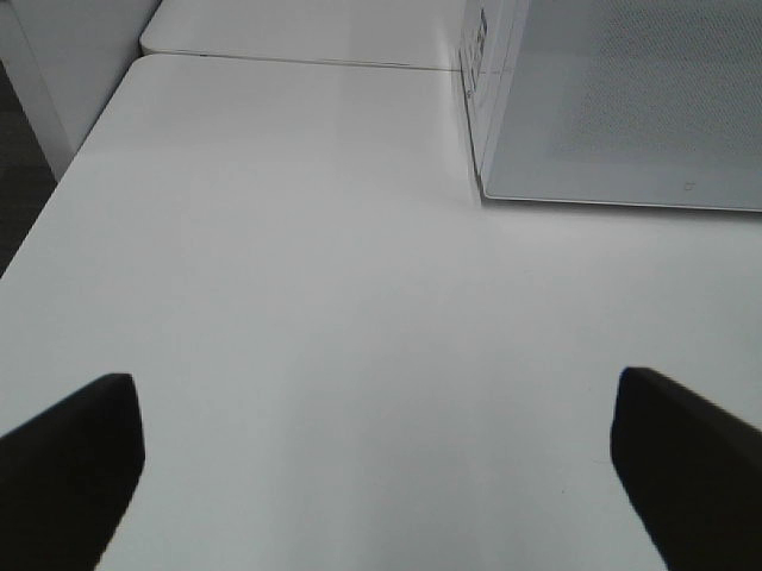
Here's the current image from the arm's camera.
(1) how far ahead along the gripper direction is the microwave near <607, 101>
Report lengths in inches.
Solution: 14.6 inches
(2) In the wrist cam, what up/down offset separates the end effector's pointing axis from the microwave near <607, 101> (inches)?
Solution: 0.9 inches up
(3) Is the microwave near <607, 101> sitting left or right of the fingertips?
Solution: right
